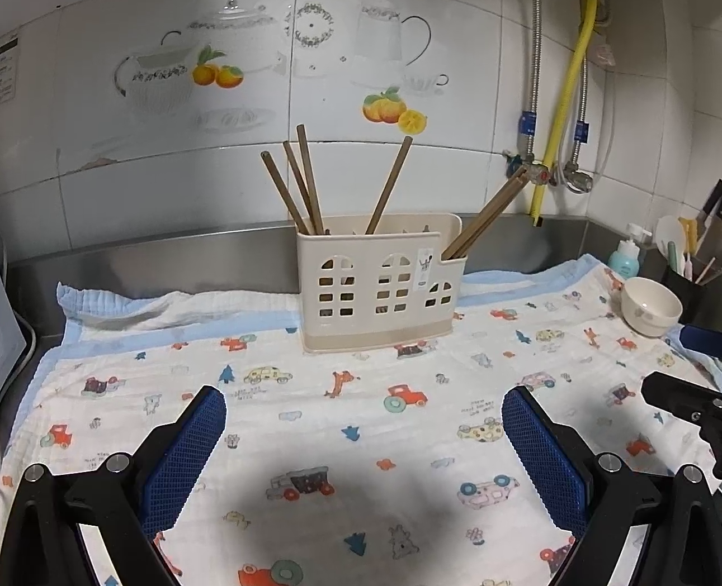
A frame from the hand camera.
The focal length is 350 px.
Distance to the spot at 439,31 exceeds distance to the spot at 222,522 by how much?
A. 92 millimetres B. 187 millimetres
B
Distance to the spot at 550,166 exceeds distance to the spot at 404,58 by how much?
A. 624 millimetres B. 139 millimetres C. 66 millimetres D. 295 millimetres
B
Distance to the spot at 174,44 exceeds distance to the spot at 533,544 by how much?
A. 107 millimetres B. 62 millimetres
A
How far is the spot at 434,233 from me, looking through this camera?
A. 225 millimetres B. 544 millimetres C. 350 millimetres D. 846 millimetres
C
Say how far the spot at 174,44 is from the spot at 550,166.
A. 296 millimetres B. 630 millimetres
B
